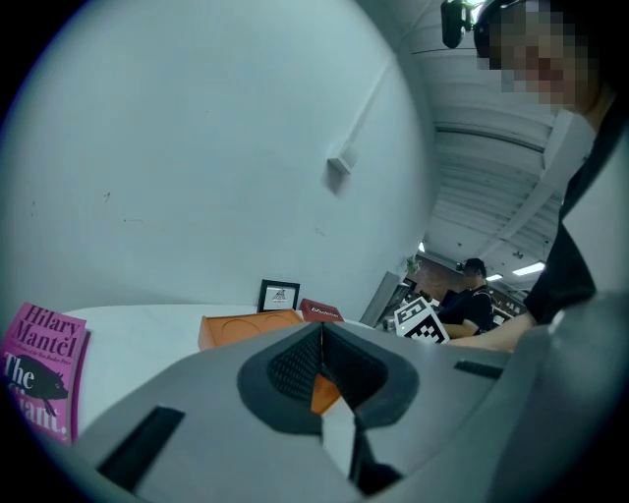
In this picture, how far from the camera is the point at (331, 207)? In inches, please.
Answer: 20.8 inches
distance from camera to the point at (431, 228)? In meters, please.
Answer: 3.301 meters
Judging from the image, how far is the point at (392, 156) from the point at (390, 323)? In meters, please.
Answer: 0.810 meters
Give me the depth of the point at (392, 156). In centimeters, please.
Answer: 66.0 centimeters
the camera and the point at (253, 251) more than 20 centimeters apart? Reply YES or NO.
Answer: YES
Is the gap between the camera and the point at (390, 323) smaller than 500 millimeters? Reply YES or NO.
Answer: YES
